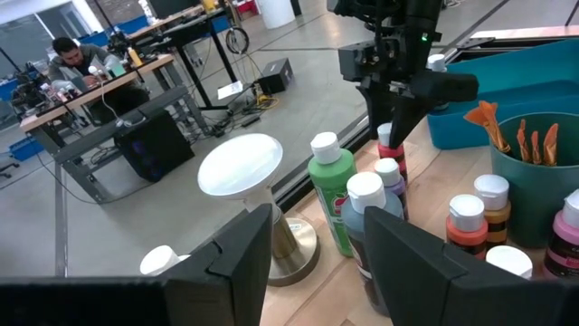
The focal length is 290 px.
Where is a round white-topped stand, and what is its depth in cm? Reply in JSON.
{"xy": [240, 166], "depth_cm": 29.7}
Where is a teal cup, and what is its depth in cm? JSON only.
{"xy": [541, 184], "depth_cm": 24.5}
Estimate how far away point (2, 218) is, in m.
2.942
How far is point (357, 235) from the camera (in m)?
0.232
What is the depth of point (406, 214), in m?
0.366
